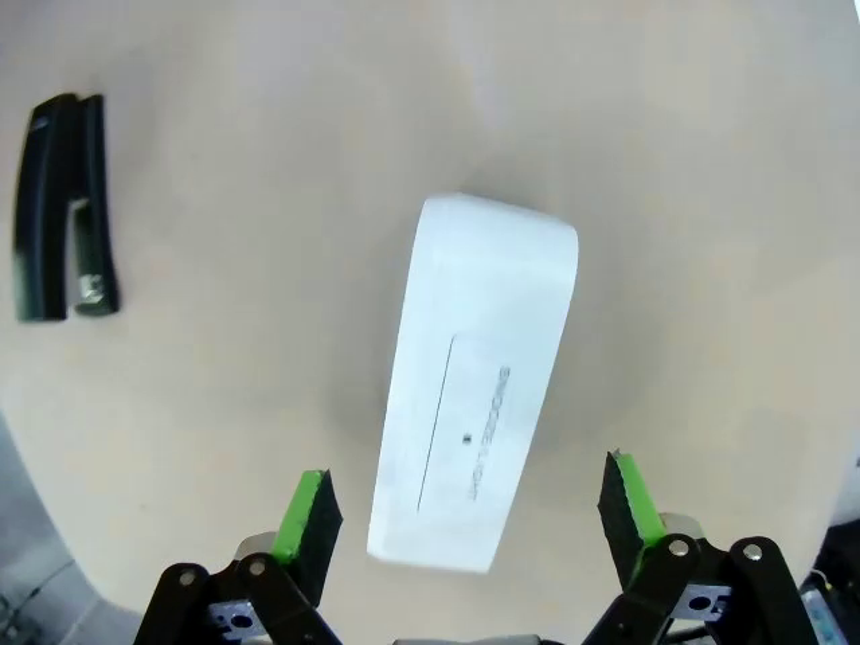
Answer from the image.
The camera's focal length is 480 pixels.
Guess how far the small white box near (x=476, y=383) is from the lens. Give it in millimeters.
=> 142 millimeters from the camera.
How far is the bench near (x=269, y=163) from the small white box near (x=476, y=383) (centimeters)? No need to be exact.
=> About 14 centimeters apart.
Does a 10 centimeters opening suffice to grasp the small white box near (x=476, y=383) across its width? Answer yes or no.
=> yes
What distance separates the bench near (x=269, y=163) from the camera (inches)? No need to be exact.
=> Its depth is about 8 inches.
